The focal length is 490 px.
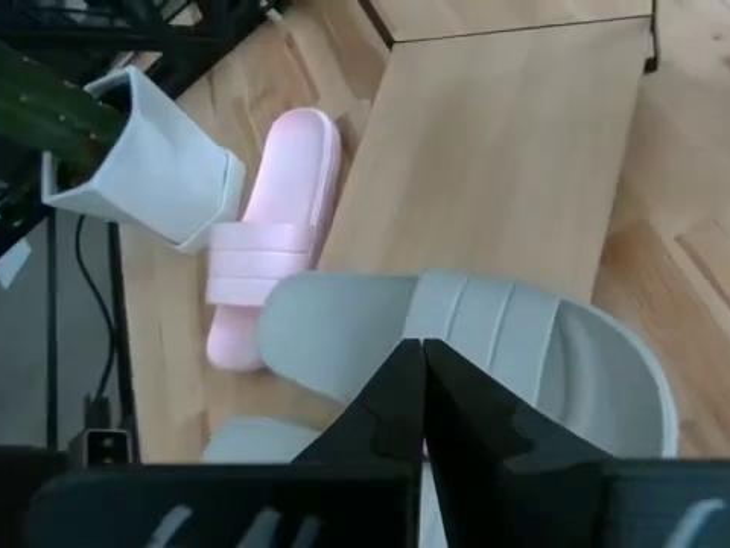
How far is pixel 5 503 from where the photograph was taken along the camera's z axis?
598 millimetres

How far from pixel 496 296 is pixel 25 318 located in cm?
273.2

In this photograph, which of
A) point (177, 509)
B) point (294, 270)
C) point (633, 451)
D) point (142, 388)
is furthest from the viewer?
point (142, 388)

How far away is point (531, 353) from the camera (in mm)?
227

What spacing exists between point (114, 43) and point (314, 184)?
0.343 metres

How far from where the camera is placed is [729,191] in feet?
0.966

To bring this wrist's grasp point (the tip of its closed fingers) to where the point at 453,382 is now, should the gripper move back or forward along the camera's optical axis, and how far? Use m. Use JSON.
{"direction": "back", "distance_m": 0.027}

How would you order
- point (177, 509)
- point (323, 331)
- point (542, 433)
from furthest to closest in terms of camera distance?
point (323, 331) → point (542, 433) → point (177, 509)

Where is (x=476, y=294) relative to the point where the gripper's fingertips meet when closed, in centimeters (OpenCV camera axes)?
(4.3, -0.8, 13.8)

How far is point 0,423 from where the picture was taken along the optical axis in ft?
7.195

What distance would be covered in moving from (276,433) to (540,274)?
192 mm

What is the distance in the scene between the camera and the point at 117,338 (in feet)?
1.835

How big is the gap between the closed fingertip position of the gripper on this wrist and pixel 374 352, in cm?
19.1

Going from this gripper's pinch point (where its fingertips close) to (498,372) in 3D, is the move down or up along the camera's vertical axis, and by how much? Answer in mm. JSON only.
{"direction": "down", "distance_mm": 27}

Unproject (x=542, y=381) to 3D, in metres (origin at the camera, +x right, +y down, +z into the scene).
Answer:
(0.084, 0.051, 0.231)

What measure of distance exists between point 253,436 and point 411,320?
14.5 centimetres

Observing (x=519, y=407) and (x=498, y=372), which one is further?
(x=498, y=372)

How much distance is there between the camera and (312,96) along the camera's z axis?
51.8cm

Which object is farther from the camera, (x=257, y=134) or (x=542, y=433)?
(x=257, y=134)

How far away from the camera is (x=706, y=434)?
263 millimetres

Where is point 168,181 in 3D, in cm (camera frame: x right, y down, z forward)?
(-17.8, -8.3, 44.8)

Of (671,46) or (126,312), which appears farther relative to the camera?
(126,312)

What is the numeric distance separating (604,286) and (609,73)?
137 millimetres

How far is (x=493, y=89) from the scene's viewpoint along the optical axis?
35.0 cm

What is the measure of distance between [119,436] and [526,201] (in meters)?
0.433

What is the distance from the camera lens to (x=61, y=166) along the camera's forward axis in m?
0.457

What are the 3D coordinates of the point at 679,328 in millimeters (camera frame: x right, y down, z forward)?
(187, 32, 286)
